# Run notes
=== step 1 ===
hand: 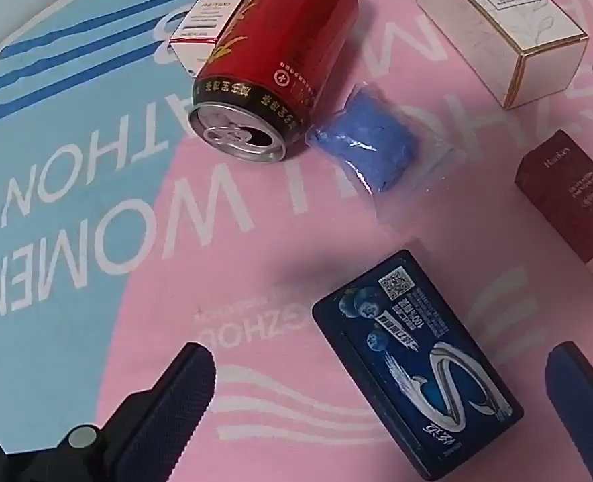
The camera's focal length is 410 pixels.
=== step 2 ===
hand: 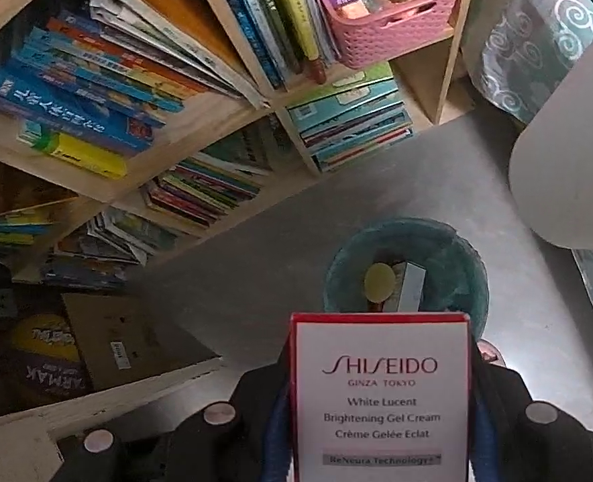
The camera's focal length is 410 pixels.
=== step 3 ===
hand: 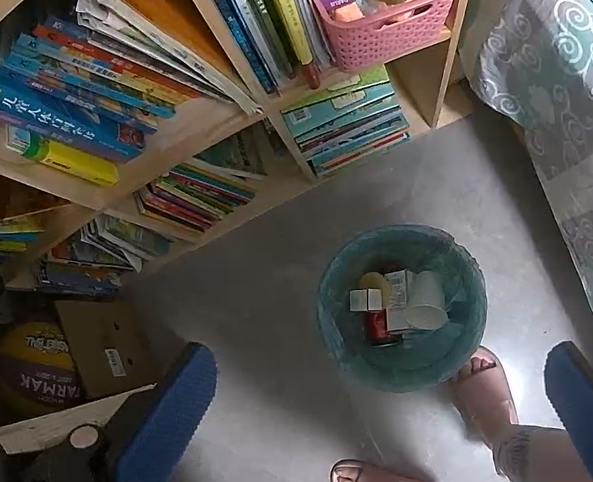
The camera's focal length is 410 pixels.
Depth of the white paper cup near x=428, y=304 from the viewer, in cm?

The white paper cup near x=428, y=304 appears at a camera distance of 67.5 centimeters.

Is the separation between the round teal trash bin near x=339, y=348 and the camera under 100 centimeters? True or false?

True

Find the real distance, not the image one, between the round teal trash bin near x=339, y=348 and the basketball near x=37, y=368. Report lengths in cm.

The round teal trash bin near x=339, y=348 and the basketball near x=37, y=368 sit about 52.0 centimeters from each other.

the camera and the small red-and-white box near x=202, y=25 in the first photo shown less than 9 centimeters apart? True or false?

False

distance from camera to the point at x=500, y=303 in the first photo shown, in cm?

In camera coordinates, the point at x=500, y=303 in the first photo shown has a depth of 16.9 centimeters.

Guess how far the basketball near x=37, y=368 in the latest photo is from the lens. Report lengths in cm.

The distance between the lens and the basketball near x=37, y=368 in the latest photo is 58.7 centimeters.

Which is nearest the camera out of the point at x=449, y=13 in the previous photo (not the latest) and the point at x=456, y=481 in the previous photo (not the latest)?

Of the point at x=449, y=13 in the previous photo (not the latest) and the point at x=456, y=481 in the previous photo (not the latest), the one in front from the camera's view is the point at x=456, y=481 in the previous photo (not the latest).

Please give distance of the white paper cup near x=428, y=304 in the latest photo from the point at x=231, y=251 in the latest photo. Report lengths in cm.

The Euclidean distance from the white paper cup near x=428, y=304 in the latest photo to the point at x=231, y=251 in the latest photo measures 45.5 centimeters.

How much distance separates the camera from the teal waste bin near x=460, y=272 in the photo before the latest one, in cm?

The depth of the teal waste bin near x=460, y=272 in the photo before the latest one is 62.5 centimeters.

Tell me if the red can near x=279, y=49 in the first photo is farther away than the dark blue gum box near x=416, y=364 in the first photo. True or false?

True

